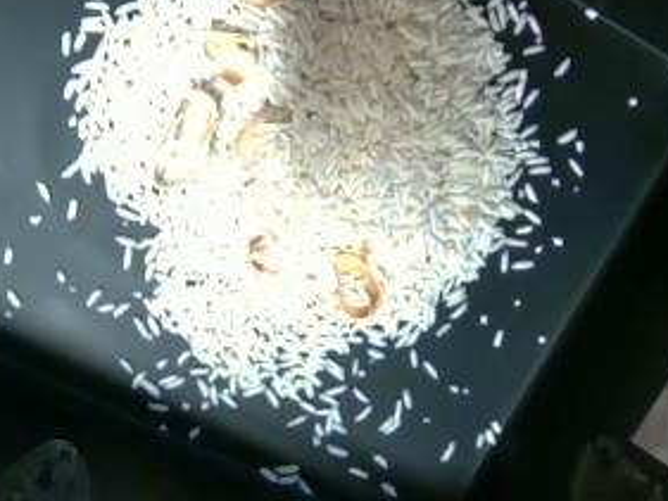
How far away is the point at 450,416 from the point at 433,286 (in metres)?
0.042

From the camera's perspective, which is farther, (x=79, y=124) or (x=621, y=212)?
(x=621, y=212)

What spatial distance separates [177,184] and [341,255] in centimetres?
5.0

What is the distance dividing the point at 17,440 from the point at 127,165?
7.8 centimetres

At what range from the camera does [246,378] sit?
0.751 ft

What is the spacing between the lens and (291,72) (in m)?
0.206

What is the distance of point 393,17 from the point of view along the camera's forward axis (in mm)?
206

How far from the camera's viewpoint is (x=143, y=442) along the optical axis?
0.746ft

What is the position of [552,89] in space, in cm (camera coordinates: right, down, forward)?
(6.2, -4.6, 21.6)

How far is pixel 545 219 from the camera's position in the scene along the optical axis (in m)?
0.226

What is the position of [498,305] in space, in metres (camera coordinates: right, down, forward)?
(0.048, 0.016, 0.231)

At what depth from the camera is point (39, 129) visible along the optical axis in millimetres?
206

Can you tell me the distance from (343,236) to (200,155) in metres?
0.046

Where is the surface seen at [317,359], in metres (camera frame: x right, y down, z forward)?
(-0.005, 0.032, 0.229)

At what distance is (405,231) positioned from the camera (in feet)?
0.723

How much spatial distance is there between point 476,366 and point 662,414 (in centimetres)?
6.3

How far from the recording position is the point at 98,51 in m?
0.202

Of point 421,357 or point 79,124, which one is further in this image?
point 421,357

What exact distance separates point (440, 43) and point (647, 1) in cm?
5.5

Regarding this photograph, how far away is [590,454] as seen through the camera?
0.096 meters

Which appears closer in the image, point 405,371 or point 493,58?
point 493,58
